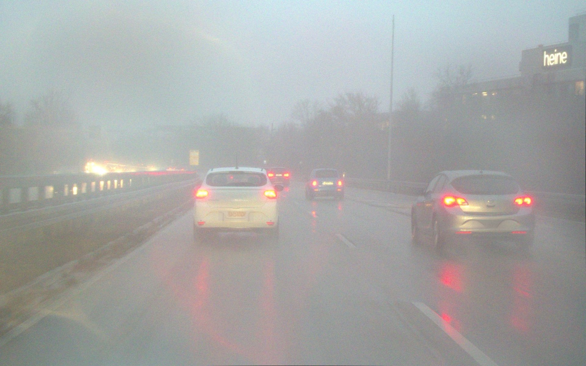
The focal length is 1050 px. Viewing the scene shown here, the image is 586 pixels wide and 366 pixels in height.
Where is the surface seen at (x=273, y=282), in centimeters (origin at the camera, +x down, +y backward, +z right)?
(193, -1967, -32)

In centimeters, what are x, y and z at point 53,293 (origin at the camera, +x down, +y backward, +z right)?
(135, -1249, -284)

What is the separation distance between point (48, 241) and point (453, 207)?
7049mm

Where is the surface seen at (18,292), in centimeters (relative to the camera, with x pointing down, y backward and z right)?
(126, -1170, -305)

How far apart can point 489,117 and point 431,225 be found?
207cm

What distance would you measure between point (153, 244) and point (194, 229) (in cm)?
82

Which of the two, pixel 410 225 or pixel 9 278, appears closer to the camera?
pixel 9 278

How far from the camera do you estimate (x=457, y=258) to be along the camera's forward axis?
1787cm

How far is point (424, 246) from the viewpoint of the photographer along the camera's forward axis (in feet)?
58.6

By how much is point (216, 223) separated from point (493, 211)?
5238mm

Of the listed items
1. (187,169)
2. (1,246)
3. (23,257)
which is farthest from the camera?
(187,169)

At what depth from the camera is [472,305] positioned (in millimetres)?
17761

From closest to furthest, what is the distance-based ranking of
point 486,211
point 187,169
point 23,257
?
point 23,257
point 486,211
point 187,169

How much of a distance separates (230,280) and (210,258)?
0.56m

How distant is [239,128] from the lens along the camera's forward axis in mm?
19804

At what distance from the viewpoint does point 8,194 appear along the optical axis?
16.0 meters

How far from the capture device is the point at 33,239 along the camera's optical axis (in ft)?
56.9

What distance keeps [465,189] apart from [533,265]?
1.71m

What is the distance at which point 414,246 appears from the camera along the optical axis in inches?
706

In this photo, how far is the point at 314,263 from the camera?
19.6 m

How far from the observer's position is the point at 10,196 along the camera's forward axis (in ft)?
52.2

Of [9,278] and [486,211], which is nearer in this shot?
[9,278]
